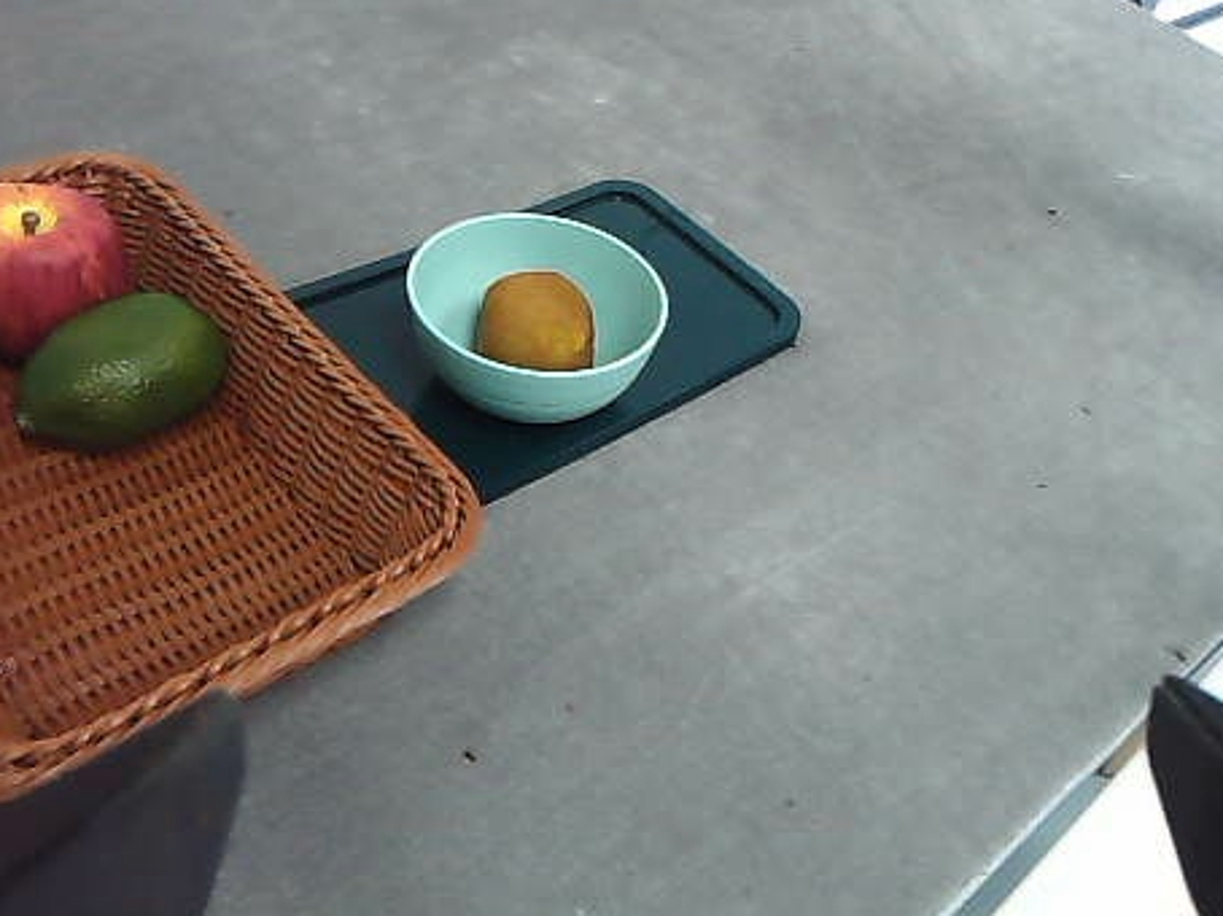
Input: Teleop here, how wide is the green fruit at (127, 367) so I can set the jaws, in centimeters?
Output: A gripper closing on the green fruit at (127, 367) needs an opening of about 5.5 centimeters.
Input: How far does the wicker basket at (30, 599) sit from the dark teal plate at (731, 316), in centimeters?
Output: The direct distance between the dark teal plate at (731, 316) and the wicker basket at (30, 599) works out to 36.1 centimeters.
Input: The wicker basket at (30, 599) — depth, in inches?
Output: From the lens, the wicker basket at (30, 599) is about 17.9 inches away.
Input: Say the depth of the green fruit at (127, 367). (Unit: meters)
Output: From the lens, the green fruit at (127, 367) is about 0.484 meters away.
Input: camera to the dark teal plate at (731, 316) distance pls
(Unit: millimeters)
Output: The dark teal plate at (731, 316) has a depth from the camera of 667 millimeters.
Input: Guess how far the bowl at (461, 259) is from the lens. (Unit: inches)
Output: The distance from the camera to the bowl at (461, 259) is 23.4 inches.
